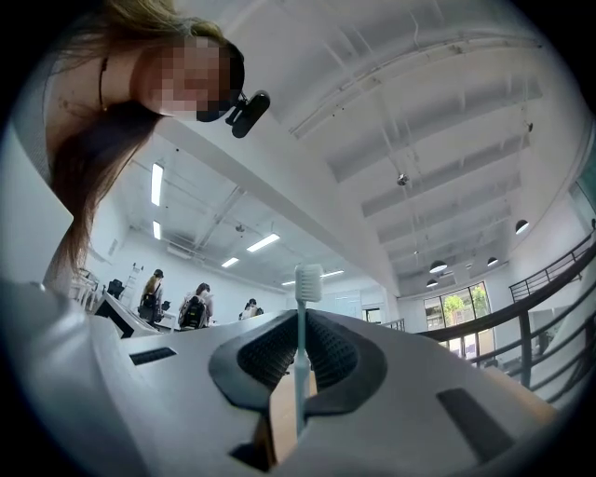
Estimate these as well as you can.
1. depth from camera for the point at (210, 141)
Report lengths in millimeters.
I'd estimate 849 mm.
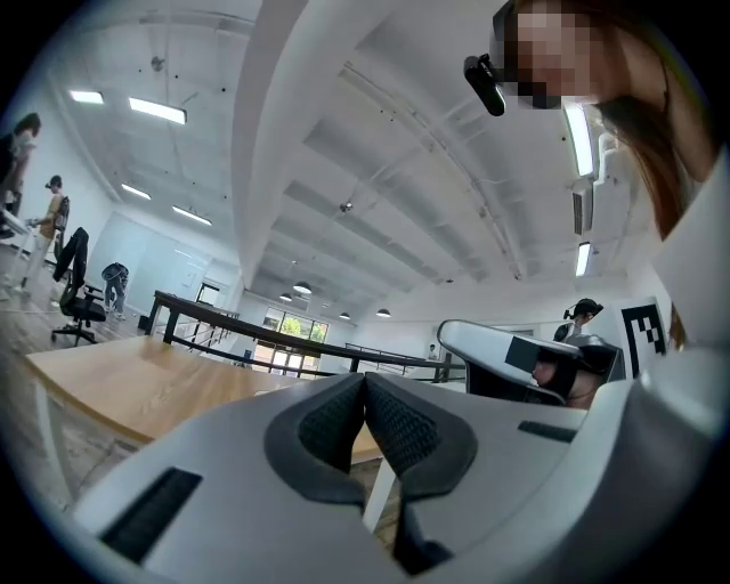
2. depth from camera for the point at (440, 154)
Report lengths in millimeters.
I'd estimate 1851 mm.
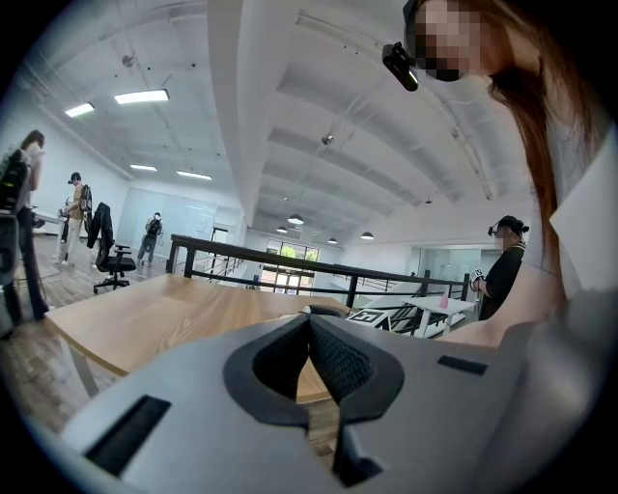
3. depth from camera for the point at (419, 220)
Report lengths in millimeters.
I'd estimate 4855 mm.
